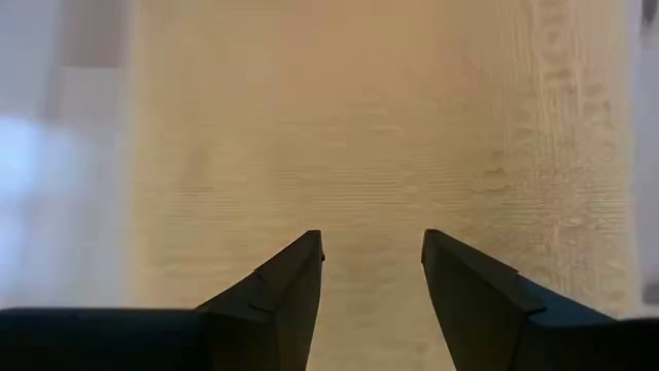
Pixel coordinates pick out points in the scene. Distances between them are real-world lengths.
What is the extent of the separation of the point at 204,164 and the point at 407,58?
0.10m

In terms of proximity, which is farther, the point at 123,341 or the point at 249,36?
the point at 249,36

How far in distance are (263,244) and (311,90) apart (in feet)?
0.24

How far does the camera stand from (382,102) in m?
0.14

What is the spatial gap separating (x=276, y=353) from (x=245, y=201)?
0.327 feet

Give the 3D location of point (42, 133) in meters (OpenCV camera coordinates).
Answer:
(-0.161, -0.031, 0.184)

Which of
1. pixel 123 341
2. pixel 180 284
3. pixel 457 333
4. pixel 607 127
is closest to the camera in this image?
pixel 123 341

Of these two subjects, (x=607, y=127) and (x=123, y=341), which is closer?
(x=123, y=341)

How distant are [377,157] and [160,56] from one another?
4.85 inches

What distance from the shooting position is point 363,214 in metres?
0.14

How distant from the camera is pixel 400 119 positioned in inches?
5.46

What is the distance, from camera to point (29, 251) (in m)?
0.18

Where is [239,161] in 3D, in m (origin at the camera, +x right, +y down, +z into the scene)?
(-0.043, -0.013, 0.154)

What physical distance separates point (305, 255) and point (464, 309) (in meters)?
0.04

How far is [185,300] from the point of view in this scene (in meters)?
0.16

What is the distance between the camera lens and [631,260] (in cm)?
11.6

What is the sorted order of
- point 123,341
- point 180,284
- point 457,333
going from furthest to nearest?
1. point 180,284
2. point 457,333
3. point 123,341

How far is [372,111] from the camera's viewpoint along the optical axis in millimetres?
141

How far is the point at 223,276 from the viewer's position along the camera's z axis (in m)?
0.15

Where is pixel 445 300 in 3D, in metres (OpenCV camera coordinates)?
(0.029, 0.029, 0.087)

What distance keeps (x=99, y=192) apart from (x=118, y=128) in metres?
0.04

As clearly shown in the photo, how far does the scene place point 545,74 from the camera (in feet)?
0.42

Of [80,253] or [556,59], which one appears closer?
[556,59]
